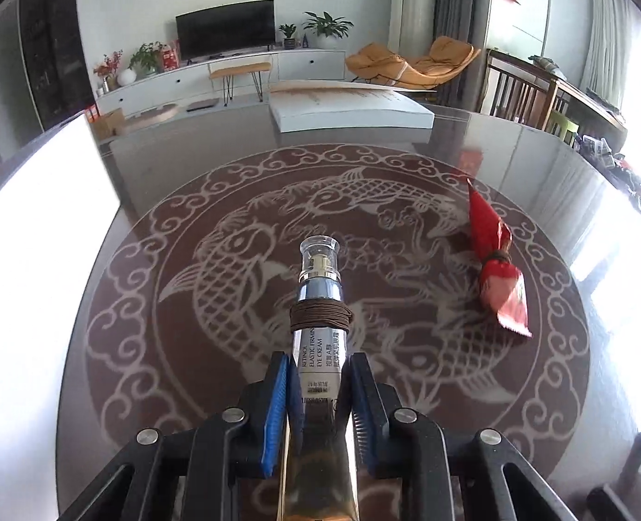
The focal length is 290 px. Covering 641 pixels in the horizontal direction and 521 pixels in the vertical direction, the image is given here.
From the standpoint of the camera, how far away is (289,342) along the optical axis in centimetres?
13.5

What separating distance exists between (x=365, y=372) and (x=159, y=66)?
3008mm

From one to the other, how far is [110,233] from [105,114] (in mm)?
2866

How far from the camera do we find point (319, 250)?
148 millimetres

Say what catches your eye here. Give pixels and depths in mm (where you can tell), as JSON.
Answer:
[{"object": "bright white panel", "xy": [21, 255]}, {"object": "red foil sachet", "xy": [499, 264], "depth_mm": 143}, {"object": "dark table", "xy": [532, 162], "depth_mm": 323}, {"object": "white flat box", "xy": [351, 107], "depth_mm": 317}]

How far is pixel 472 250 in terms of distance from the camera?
0.183m

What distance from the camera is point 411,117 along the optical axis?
0.331 m

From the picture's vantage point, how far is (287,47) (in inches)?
83.87

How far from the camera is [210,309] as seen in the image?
14.8 centimetres

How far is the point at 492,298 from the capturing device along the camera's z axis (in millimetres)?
131

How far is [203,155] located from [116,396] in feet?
0.824

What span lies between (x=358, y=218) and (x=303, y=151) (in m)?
0.118

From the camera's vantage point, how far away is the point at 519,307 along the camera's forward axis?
13.0 cm

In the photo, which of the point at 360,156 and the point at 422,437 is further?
the point at 360,156

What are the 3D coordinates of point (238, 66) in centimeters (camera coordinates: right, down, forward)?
(-67.8, -168.7, 197.8)

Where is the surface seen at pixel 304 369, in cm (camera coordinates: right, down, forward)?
(-0.5, 3.8, 9.5)

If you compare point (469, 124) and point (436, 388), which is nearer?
point (436, 388)

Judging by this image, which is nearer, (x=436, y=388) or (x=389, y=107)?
(x=436, y=388)
